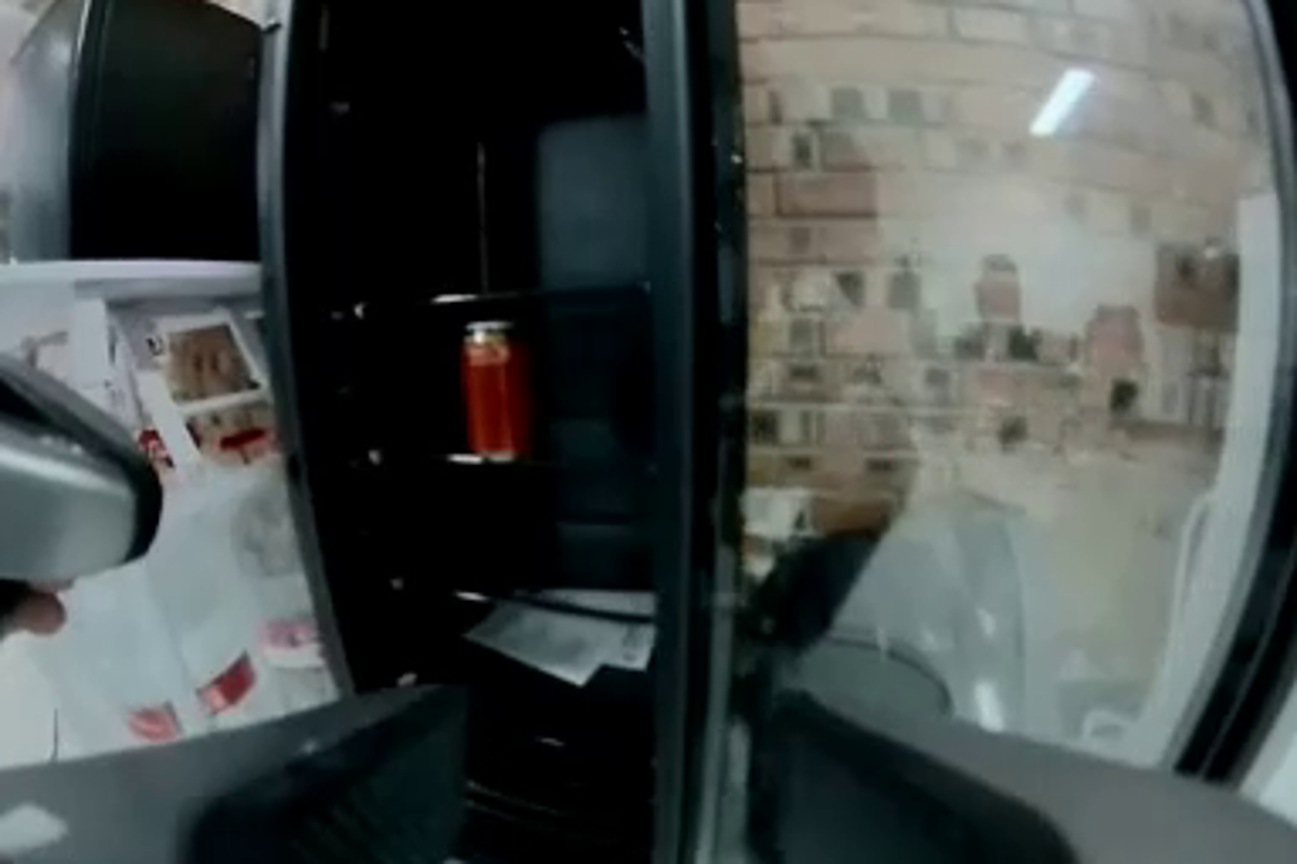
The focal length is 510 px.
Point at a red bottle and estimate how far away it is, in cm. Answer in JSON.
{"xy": [492, 394], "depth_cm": 42.4}
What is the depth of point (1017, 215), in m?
0.518
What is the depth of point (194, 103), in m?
0.561
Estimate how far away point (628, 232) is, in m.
0.597
